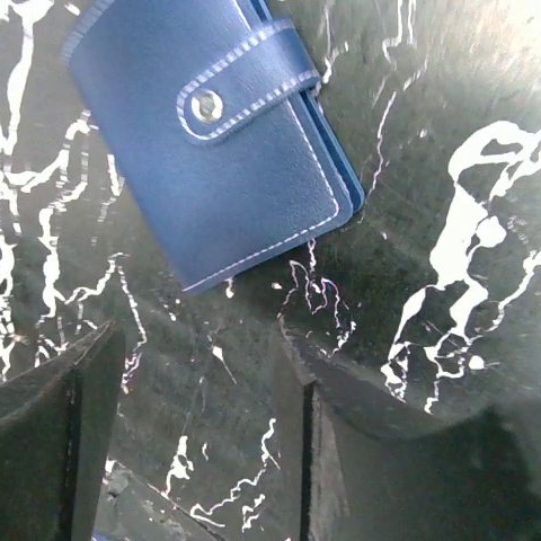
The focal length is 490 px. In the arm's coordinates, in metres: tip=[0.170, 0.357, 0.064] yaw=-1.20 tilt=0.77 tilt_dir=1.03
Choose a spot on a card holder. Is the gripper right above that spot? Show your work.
Card holder: pixel (193, 70)
Going straight down, the gripper lands at: (262, 289)
Offset right in the image ~ -0.015 m
Offset up in the image ~ 0.078 m
Image right, in the arm's axes = (cos(yaw), sin(yaw)) = (cos(-1.20), sin(-1.20)) = (0.362, -0.932)
Image up, in the arm's axes = (-sin(yaw), cos(yaw)) = (0.932, 0.362)
Move = offset right * image right + offset up * image up = -0.015 * (0.362, -0.932) + 0.078 * (0.932, 0.362) = (0.067, 0.042) m
Goal = tip + move = (0.170, 0.357) + (0.067, 0.042) = (0.237, 0.399) m
Length of the move = sqrt(0.067**2 + 0.042**2) = 0.079 m
Lined up (within 0.02 m)? 0.079 >= 0.02, so no
